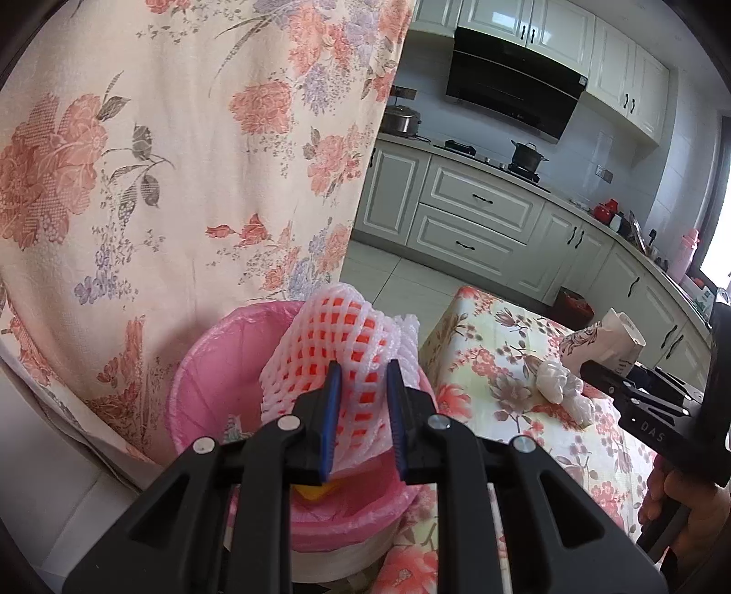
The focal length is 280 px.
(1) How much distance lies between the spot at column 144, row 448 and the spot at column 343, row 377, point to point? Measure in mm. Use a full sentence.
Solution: The direct distance between the spot at column 144, row 448 and the spot at column 343, row 377 works out to 247 mm.
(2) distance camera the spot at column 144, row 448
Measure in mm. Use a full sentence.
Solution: From the look of it, the spot at column 144, row 448 is 186 mm from the camera.
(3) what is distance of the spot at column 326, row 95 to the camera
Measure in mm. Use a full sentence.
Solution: Seen from the camera, the spot at column 326, row 95 lies at a depth of 346 mm.
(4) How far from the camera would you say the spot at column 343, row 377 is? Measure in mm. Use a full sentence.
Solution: The distance from the camera to the spot at column 343, row 377 comes out to 118 mm.
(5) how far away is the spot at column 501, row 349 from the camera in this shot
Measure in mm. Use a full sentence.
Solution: From the look of it, the spot at column 501, row 349 is 432 mm from the camera.
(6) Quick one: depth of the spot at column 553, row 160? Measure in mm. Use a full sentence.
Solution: Looking through the camera, the spot at column 553, row 160 is about 1578 mm away.
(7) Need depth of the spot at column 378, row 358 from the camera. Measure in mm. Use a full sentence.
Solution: The spot at column 378, row 358 lies at roughly 121 mm from the camera.
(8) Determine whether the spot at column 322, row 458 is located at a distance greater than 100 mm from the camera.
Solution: no
